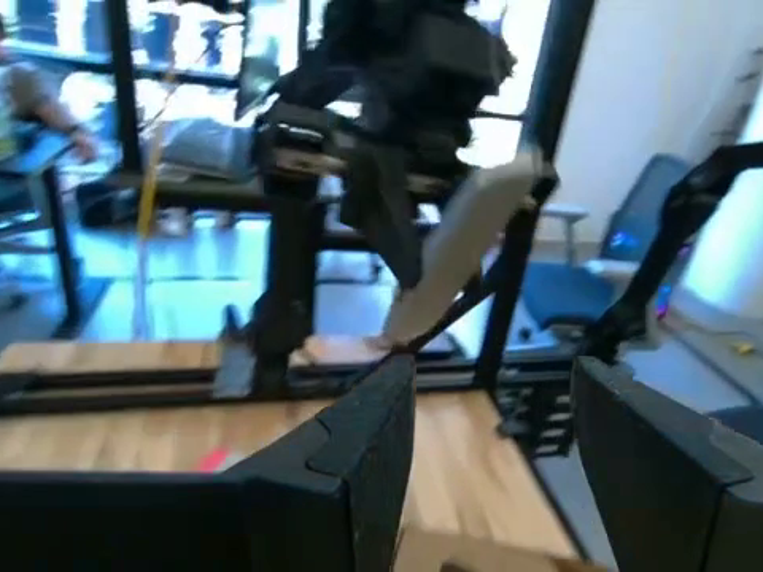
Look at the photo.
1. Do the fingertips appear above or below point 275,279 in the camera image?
below
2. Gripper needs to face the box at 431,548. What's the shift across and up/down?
left: 1.2 centimeters, down: 20.2 centimeters
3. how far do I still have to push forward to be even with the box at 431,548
14.6 centimeters
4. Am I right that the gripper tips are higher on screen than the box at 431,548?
yes
